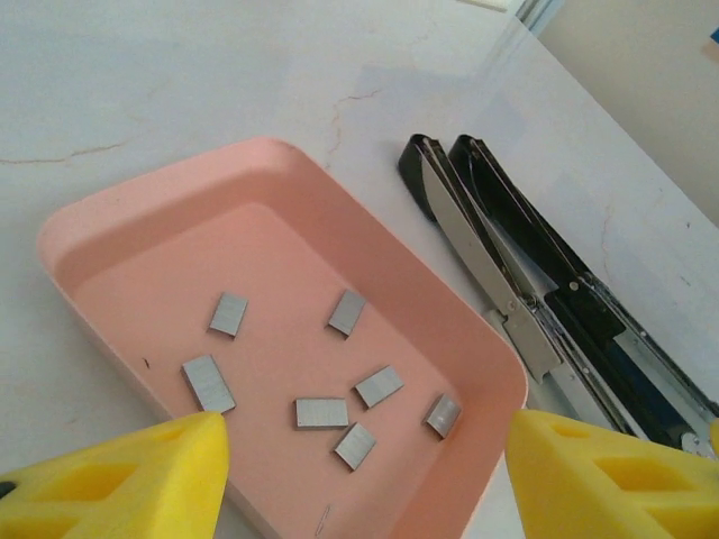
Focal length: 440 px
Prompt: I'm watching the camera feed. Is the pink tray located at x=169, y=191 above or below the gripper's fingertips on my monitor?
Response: above

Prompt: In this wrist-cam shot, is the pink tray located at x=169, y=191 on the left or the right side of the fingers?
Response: left

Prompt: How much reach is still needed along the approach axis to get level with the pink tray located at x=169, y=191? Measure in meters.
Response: 0.119 meters

